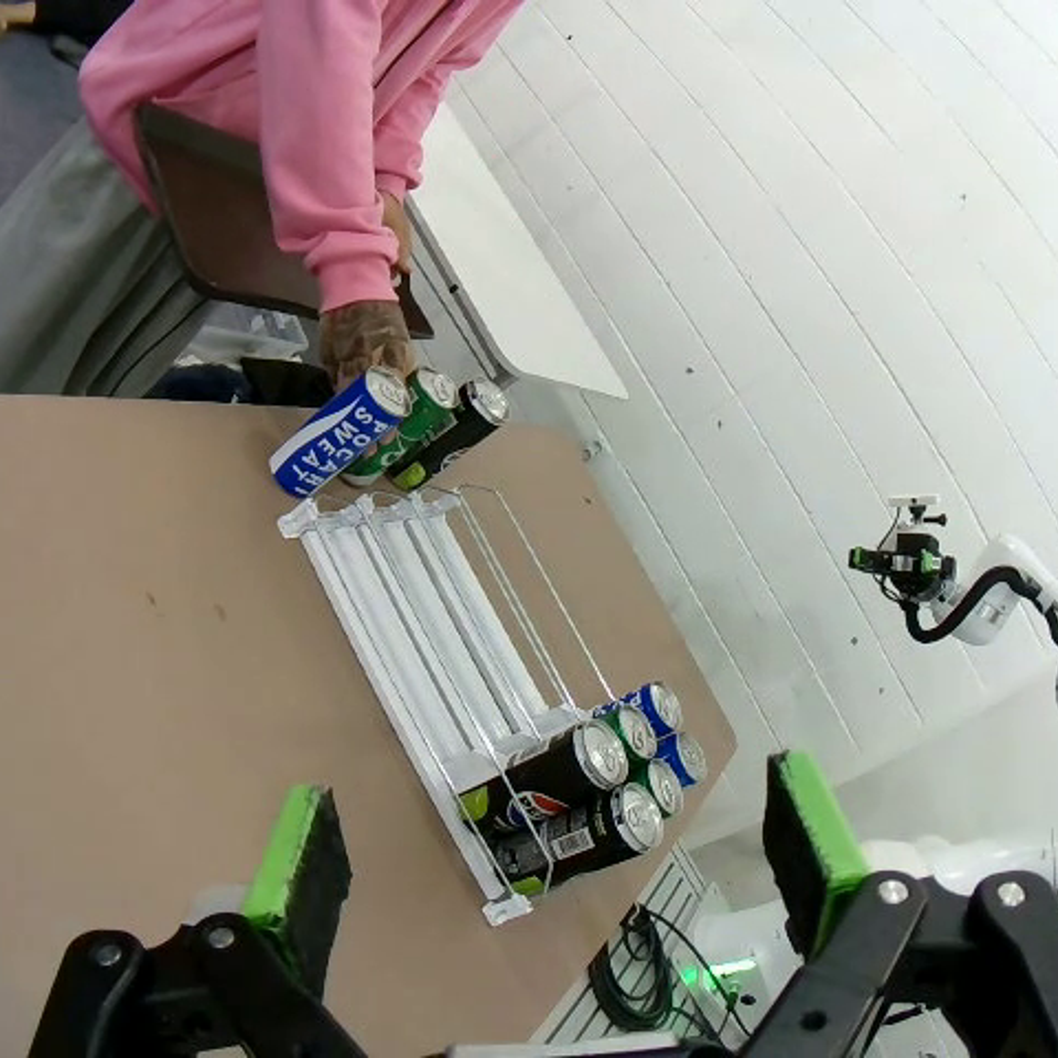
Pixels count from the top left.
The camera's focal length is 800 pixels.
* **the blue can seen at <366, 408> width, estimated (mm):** 50
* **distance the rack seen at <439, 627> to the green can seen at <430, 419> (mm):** 193
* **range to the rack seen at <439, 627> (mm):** 735
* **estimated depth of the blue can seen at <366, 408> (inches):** 24.4
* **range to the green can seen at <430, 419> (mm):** 696
